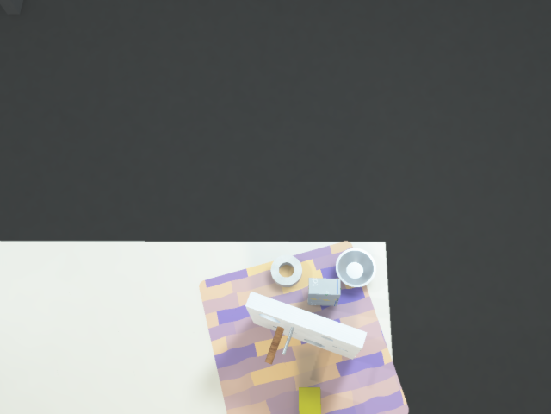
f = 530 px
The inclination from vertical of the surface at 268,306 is 90°.
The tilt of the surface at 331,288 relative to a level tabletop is 0°.
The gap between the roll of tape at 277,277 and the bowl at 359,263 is 6.9 cm.
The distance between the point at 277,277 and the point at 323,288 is 13.0 cm.
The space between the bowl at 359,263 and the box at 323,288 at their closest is 1.7 cm.
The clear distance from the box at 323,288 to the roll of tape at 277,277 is 2.6 cm.
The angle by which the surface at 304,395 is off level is 0°.
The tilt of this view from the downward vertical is 22°.
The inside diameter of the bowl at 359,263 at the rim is 7.3 cm.
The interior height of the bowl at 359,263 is 2.2 cm.
